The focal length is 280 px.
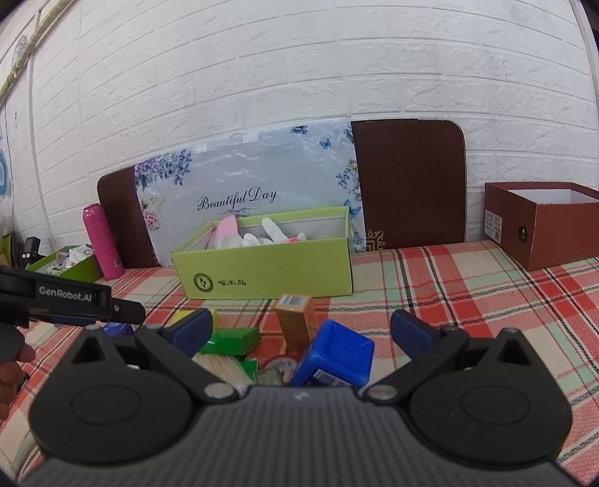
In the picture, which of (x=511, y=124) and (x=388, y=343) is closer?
(x=388, y=343)

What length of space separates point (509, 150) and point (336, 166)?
0.370 metres

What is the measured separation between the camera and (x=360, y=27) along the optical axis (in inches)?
15.57

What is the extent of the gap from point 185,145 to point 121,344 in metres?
0.547

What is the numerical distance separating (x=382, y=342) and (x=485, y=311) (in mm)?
146

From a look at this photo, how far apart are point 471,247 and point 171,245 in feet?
2.047

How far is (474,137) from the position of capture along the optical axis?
435mm

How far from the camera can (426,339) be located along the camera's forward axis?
92 millimetres

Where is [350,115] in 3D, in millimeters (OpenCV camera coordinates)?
(91, -233, 464)

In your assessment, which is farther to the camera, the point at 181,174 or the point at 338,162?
the point at 181,174

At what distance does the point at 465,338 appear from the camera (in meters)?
0.076

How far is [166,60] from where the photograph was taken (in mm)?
461

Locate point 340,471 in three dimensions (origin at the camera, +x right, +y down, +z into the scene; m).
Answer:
(0.007, 0.038, 0.035)

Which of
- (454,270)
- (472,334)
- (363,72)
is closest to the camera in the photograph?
(472,334)

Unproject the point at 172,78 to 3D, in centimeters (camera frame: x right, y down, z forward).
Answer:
(-27.6, -35.5, 47.6)

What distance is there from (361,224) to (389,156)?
0.135 m

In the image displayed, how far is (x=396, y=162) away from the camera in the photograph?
460 mm

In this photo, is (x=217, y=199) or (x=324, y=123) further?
(x=217, y=199)

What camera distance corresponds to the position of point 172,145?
0.531 metres

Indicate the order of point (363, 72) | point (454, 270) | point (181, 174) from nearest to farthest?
point (454, 270) < point (363, 72) < point (181, 174)

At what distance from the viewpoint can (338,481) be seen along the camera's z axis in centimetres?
3.3

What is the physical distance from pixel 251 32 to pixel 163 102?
9.51 inches

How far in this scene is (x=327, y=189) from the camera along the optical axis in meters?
0.494
